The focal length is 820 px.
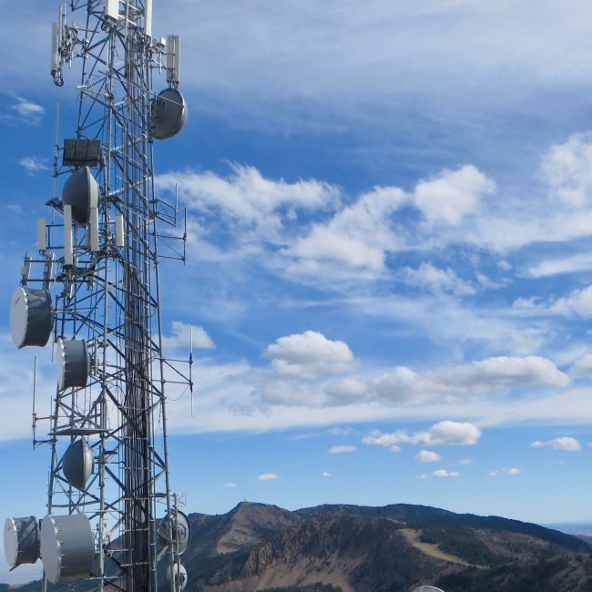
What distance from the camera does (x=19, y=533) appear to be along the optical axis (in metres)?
21.2

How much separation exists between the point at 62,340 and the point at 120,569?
248 inches

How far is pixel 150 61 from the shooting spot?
25705 millimetres

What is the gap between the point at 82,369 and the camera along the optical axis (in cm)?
2115

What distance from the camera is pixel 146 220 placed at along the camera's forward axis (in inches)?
960

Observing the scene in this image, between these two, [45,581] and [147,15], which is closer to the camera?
[45,581]

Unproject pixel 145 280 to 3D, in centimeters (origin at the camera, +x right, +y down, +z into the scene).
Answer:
(-437, -46, 2404)

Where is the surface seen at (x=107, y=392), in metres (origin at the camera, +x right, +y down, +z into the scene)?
(-5.00, 2.56, 21.94)

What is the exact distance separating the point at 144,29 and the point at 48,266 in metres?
8.21

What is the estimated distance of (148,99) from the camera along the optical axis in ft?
82.5

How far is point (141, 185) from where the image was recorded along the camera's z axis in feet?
80.7

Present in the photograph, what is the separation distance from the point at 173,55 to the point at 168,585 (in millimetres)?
16177

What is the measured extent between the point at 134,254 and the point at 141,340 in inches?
98.2

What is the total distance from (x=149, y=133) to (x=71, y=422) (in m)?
9.12

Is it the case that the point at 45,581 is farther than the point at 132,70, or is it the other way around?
the point at 132,70

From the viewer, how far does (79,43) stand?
79.0 ft

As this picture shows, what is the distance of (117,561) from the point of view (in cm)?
2200

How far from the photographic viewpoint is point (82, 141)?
2342 cm

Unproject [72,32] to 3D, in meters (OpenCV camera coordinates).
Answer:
(-6.42, -7.59, 24.06)

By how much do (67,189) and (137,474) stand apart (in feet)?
26.3
